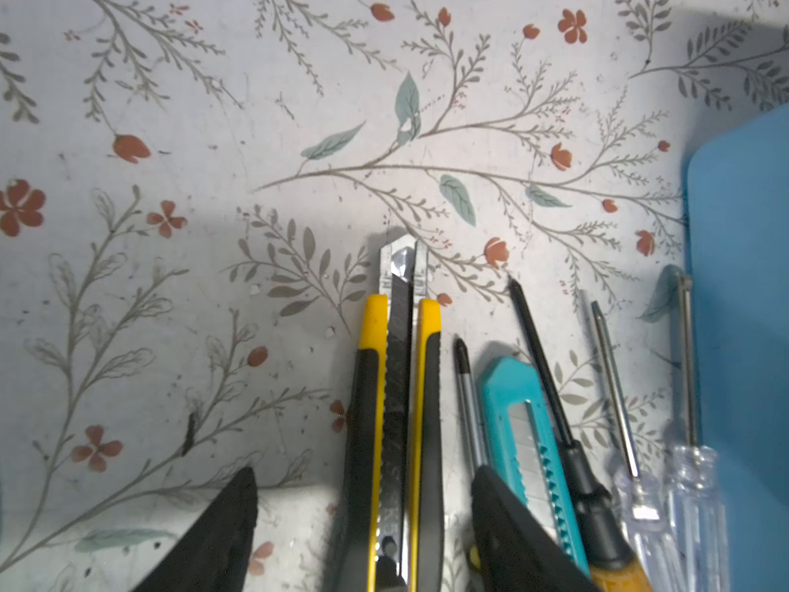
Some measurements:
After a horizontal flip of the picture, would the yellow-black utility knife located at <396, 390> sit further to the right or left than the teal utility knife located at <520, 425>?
Right.
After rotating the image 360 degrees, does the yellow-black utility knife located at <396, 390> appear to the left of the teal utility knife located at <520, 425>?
Yes.
